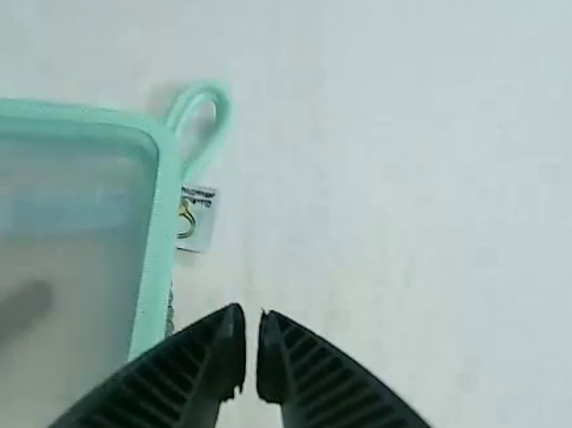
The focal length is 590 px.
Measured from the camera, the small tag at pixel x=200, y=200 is 27 cm away.
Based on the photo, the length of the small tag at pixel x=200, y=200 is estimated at 3 cm.
